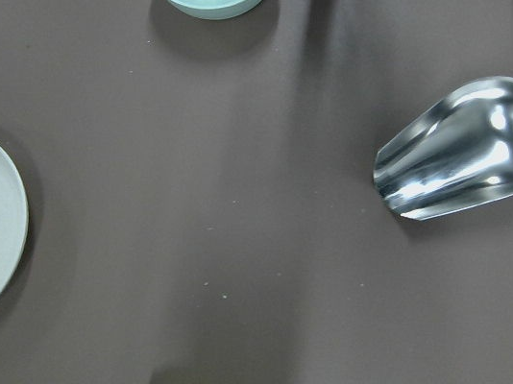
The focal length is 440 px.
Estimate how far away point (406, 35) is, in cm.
42.1
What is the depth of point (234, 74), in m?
0.43
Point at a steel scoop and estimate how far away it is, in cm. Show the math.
Location: (481, 148)
Opposite edges: (451, 93), (482, 203)
Size in pixels = sqrt((482 - 451)^2 + (203 - 93)^2) = 114 px
True size: about 9.3 cm
Depth = focal length * true size / size in pixels = 440 * 9.3 / 114 = 35.9 cm
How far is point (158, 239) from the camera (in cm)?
40.2
